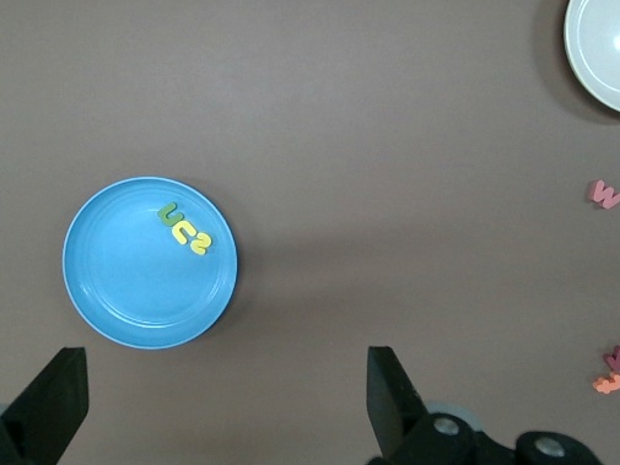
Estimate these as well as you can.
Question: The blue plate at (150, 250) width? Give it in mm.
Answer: 197 mm

